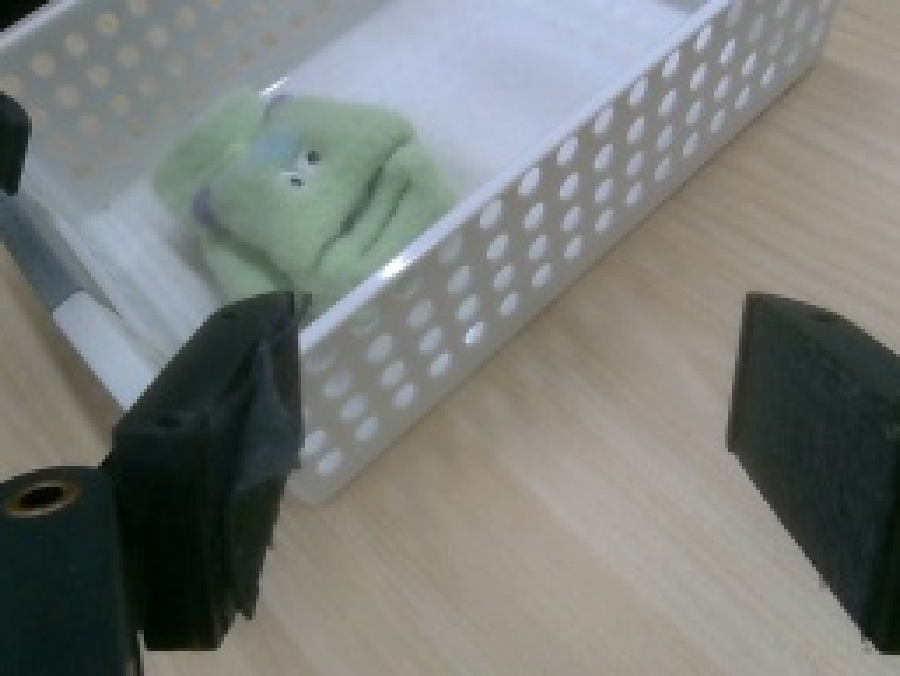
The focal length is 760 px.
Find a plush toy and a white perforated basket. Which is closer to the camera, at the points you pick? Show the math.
Plush toy: at (302, 176), depth ≈ 25.9 cm
White perforated basket: at (579, 12), depth ≈ 35.6 cm
Compare the depths: 25.9 < 35.6
Closer to the camera: plush toy
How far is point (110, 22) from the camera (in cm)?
31.3
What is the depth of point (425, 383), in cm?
23.7
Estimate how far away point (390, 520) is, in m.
0.24
